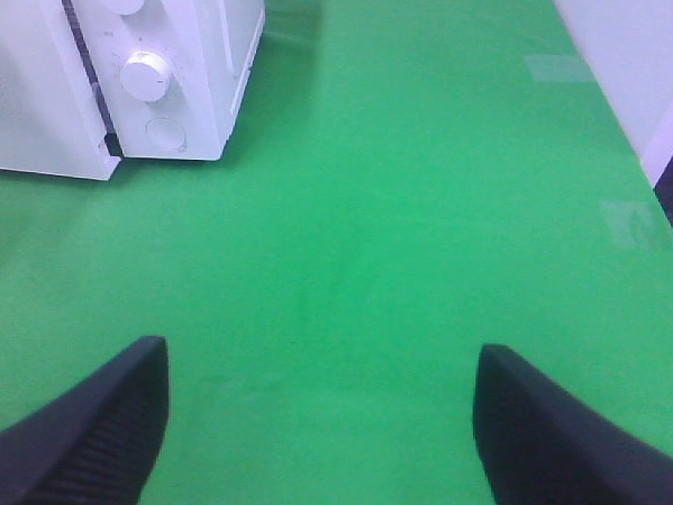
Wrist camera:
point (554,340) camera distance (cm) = 41.4
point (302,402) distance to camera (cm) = 38.1
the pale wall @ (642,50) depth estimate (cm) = 54.5
